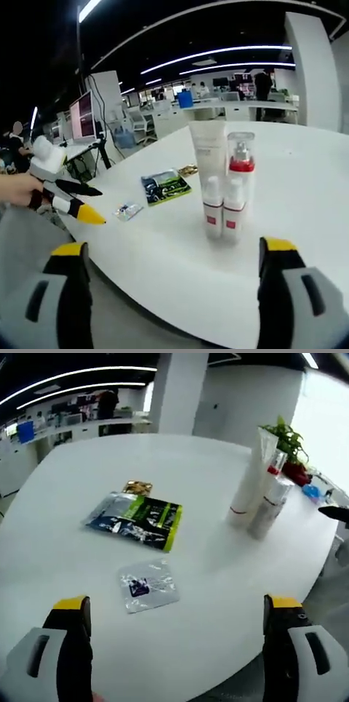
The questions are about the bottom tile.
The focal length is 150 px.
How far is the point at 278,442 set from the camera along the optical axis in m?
0.671

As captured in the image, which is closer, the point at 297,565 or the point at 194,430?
the point at 297,565

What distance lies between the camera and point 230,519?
11.04 inches

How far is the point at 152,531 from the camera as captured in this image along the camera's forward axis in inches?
9.49

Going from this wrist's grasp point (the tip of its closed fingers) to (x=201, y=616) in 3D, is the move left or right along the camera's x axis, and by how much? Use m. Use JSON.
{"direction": "right", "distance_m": 0.036}

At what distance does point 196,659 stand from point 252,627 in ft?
0.268

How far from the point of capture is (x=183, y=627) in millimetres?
145

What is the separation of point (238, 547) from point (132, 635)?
0.690 feet

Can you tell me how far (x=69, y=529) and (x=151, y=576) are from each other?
16.5 centimetres

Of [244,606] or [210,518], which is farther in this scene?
[210,518]

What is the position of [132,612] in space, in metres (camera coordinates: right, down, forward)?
(-0.047, 0.095, 0.148)

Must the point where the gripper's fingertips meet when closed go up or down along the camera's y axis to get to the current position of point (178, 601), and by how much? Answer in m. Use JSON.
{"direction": "down", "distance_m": 0.033}

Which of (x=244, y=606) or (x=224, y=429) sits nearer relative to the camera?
(x=244, y=606)

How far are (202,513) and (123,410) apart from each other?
11.655 ft

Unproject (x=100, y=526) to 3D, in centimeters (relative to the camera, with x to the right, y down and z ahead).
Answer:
(-12.0, -0.1, 23.0)

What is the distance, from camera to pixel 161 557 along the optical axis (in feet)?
0.695

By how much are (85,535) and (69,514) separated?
2.97 inches

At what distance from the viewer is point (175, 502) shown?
0.314m

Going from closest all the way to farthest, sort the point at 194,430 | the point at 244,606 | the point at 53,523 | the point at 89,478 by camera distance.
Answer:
1. the point at 244,606
2. the point at 53,523
3. the point at 89,478
4. the point at 194,430

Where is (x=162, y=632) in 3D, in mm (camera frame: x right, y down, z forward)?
(-13, 113, 137)

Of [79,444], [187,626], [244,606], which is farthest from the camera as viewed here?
[79,444]

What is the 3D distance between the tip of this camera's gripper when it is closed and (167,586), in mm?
61

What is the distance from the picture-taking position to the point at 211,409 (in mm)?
2433

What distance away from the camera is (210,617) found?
15.6 centimetres

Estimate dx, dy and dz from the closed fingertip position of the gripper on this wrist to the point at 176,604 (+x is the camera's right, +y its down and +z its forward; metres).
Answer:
(0.006, 0.036, 0.042)

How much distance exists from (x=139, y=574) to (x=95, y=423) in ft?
8.519

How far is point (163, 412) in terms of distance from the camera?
2.073 meters
